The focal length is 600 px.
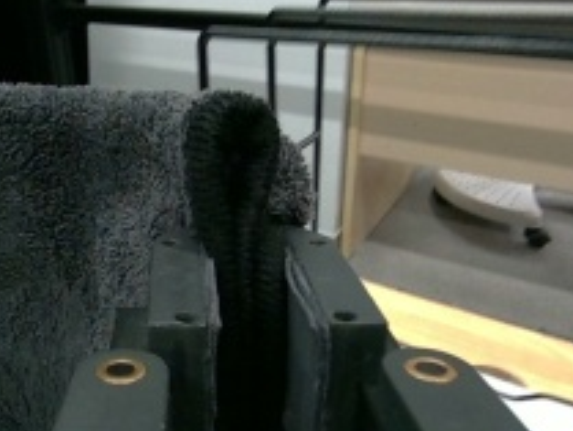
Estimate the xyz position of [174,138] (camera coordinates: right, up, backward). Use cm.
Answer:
(-2.2, 1.5, -11.2)

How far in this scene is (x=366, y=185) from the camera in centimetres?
177.1

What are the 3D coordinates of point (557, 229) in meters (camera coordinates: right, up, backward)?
(0.798, -0.044, -1.939)

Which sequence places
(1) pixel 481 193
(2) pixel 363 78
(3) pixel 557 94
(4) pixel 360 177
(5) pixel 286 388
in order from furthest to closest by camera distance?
(1) pixel 481 193
(4) pixel 360 177
(2) pixel 363 78
(3) pixel 557 94
(5) pixel 286 388

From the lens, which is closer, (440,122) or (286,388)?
(286,388)

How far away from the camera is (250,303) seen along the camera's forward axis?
3.72 inches

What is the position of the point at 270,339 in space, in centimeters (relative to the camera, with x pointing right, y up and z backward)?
(-0.3, -1.9, -9.4)

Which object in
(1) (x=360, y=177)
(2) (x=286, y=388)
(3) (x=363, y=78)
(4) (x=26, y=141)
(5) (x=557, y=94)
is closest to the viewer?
(2) (x=286, y=388)

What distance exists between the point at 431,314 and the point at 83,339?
437 millimetres

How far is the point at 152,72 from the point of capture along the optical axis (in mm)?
1734

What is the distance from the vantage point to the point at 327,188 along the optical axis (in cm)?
169.6

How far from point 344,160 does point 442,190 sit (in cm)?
49.1

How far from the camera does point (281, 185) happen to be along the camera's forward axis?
0.11 m

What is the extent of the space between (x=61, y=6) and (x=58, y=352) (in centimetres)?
156.9

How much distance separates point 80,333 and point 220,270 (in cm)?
7.0

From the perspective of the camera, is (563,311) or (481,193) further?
(481,193)

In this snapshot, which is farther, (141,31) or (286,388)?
(141,31)

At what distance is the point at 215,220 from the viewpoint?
0.10 meters

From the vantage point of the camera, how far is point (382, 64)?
1.51 m

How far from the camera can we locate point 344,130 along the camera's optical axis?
1.60 metres

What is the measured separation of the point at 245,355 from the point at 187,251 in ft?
0.06

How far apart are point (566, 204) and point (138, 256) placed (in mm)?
2158

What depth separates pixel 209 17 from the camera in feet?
4.26
